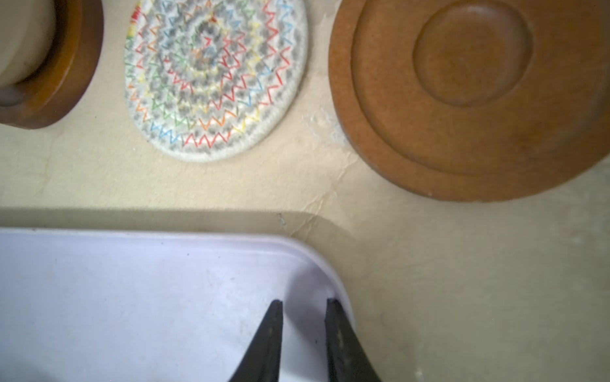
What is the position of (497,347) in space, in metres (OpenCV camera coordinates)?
(0.079, 0.059, 0.090)

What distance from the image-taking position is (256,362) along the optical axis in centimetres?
6.3

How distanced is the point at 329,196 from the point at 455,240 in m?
0.056

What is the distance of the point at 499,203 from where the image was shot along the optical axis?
0.091 m

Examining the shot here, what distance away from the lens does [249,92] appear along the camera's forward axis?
0.106 m

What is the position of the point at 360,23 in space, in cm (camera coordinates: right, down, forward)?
(2.3, -6.6, 9.3)

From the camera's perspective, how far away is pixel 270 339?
0.235 feet

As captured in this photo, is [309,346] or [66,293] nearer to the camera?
[309,346]

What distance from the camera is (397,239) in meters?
0.098

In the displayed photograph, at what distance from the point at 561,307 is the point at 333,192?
0.098 meters

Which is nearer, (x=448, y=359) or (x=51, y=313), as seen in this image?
(x=448, y=359)

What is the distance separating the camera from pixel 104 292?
0.124 meters

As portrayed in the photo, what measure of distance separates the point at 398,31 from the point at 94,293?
0.200 metres

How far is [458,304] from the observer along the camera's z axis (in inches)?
3.67

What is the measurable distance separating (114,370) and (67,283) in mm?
55

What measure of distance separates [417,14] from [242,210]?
0.112m

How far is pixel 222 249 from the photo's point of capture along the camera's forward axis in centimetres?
11.2

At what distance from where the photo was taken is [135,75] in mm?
120

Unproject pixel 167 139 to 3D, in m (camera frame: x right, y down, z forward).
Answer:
(-0.072, -0.025, 0.115)

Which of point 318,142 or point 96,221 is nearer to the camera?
point 318,142

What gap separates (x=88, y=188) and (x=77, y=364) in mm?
95
